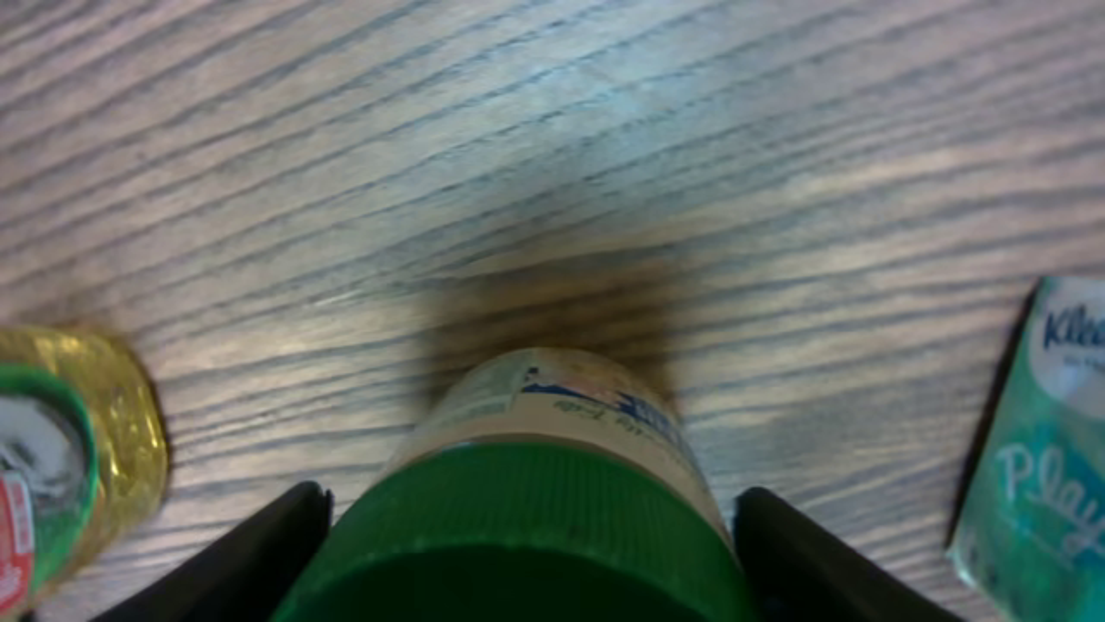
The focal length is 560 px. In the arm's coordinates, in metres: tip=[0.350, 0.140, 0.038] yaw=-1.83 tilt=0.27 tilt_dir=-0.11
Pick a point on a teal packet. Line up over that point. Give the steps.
Teal packet: pixel (1026, 552)
Spot straight below the gripper: (555, 418)
Offset right in the image ≈ 0.098 m
Offset up in the image ≈ -0.017 m
Image right, in the arm's axes = (cos(yaw), sin(yaw)) = (cos(-1.83), sin(-1.83)) = (-0.256, -0.967)
Image up, in the arm's axes = (-sin(yaw), cos(yaw)) = (0.967, -0.256)
Move = offset right × image right + offset up × image up = 0.098 × (-0.256, -0.967) + (-0.017) × (0.967, -0.256) = (-0.042, -0.090) m
Target = tip + move = (0.350, 0.140) + (-0.042, -0.090) = (0.308, 0.050) m
Distance to move = √((-0.042)² + (-0.090)²) = 0.099 m
Already lined up (within 0.02 m)? 0.099 ≥ 0.02, so no
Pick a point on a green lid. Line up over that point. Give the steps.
Green lid: pixel (511, 533)
Spot straight below the gripper: (555, 418)
Offset right in the image ≈ -0.002 m
Offset up in the image ≈ 0.018 m (as if seen from straight overhead; perspective puts the point's pixel below the landing spot)
Image right, in the arm's axes = (cos(yaw), sin(yaw)) = (cos(-1.83), sin(-1.83)) = (-0.256, -0.967)
Image up, in the arm's axes = (-sin(yaw), cos(yaw)) = (0.967, -0.256)
Move = offset right × image right + offset up × image up = -0.002 × (-0.256, -0.967) + 0.018 × (0.967, -0.256) = (0.018, -0.003) m
Target = tip + move = (0.350, 0.140) + (0.018, -0.003) = (0.368, 0.137) m
Distance to move = √(0.018² + (-0.003)²) = 0.018 m
Already lined up (within 0.02 m)? 0.018 < 0.02, so yes
